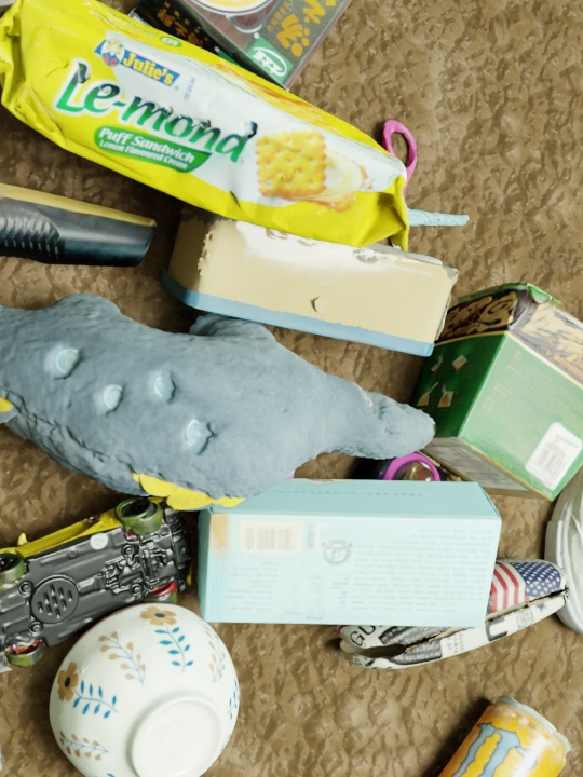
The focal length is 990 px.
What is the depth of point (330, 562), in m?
0.572
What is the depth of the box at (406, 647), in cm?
65.1
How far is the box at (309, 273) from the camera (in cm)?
62.0
